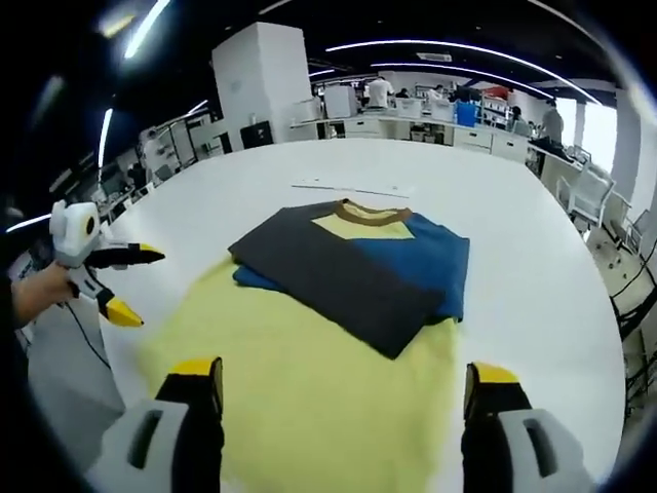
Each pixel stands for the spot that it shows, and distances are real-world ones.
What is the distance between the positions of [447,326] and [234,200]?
1.808 ft

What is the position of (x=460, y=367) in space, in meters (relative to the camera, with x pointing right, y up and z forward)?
(0.111, -0.095, 0.160)

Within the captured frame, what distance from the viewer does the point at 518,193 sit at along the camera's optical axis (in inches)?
15.96

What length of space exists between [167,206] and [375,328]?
88.6cm

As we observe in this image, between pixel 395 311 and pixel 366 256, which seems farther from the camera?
pixel 366 256

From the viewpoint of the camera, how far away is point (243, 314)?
0.763 ft

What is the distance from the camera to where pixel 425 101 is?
1.618m

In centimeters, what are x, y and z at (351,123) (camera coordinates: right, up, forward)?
(12.7, 149.0, 196.4)

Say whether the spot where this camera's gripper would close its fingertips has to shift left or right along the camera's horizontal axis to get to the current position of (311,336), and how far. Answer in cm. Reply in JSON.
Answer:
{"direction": "left", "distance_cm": 3.9}

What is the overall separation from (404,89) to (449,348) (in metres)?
6.880

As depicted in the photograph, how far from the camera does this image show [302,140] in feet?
8.838

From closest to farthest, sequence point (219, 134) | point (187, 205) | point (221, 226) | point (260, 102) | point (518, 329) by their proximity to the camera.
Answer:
1. point (518, 329)
2. point (221, 226)
3. point (187, 205)
4. point (260, 102)
5. point (219, 134)

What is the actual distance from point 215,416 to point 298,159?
81.3 cm

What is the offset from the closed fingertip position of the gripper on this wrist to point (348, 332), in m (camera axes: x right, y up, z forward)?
(-0.003, -0.012, 0.077)

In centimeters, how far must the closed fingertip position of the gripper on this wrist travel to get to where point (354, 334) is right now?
7.4

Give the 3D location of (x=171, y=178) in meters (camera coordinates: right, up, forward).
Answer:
(-1.337, 0.679, 1.241)

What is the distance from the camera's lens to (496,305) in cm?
19.9

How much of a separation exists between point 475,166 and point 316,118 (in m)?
2.278

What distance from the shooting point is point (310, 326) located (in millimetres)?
215

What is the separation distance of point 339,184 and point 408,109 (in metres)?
1.938

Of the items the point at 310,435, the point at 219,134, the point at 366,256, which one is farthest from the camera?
the point at 219,134

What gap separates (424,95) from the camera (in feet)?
14.261

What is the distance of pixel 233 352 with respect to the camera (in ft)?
0.642

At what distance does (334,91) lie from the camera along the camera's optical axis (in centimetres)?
180.7

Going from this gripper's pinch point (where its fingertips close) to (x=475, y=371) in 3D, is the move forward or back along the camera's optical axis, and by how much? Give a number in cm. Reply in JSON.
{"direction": "back", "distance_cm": 4.4}

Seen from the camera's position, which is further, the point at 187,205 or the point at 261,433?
the point at 187,205
